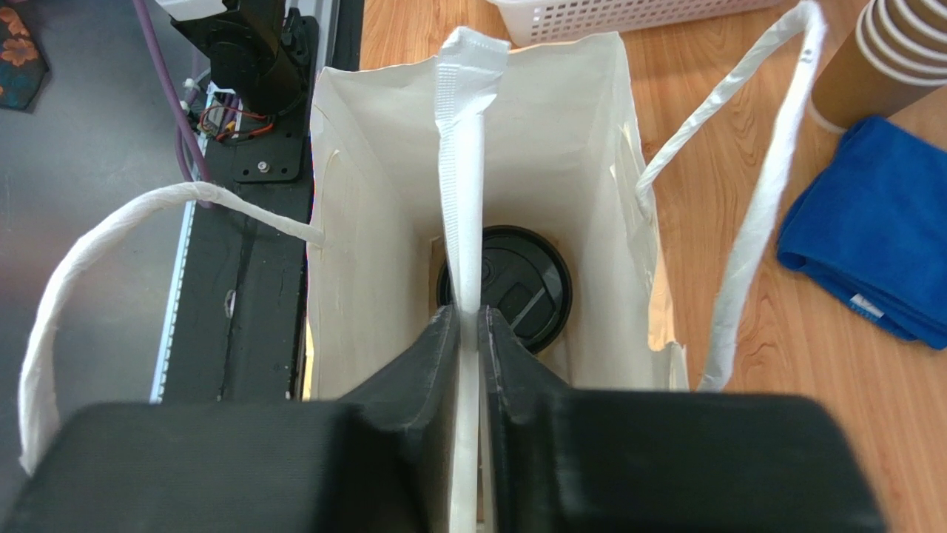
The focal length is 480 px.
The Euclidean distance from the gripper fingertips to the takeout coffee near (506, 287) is 17.0 centimetres.
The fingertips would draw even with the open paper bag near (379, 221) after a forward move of 10.3 centimetres.
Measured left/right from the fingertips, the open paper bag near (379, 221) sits 4.8 centimetres to the left.
